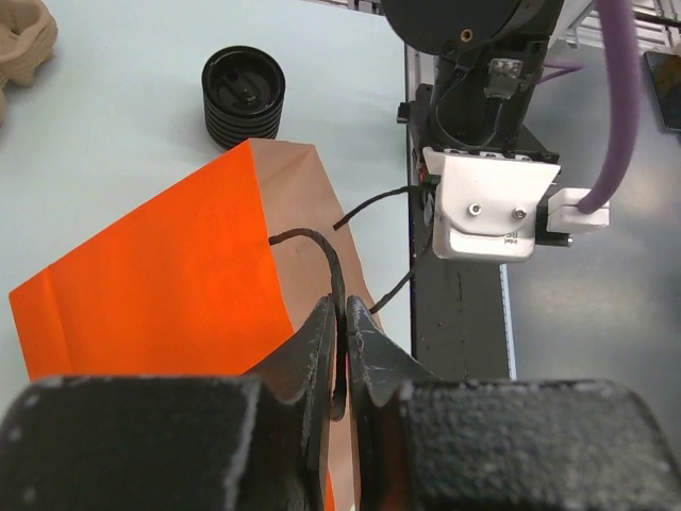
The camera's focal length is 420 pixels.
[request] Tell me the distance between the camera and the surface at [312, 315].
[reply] approx. 127 mm
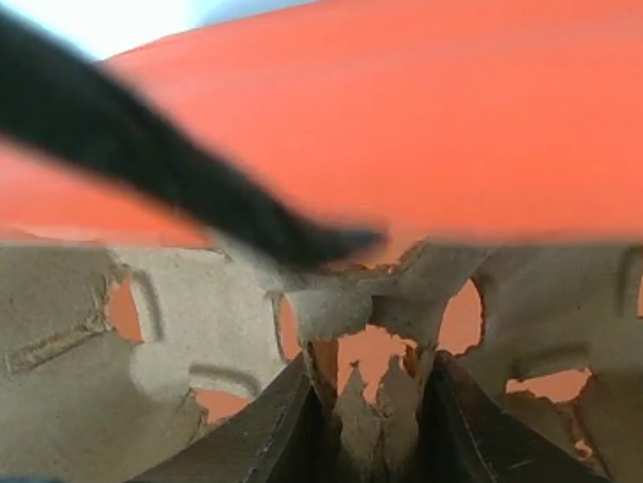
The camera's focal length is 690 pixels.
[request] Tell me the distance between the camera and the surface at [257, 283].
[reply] approx. 155 mm
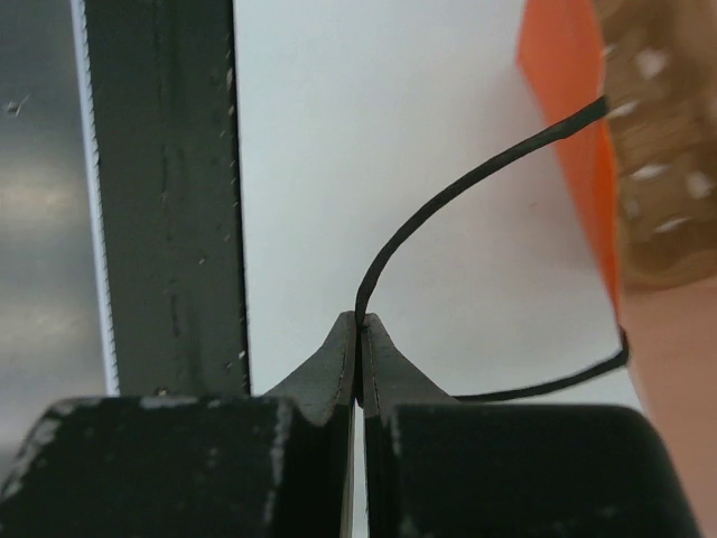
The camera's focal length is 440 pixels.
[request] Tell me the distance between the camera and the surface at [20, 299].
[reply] approx. 389 mm
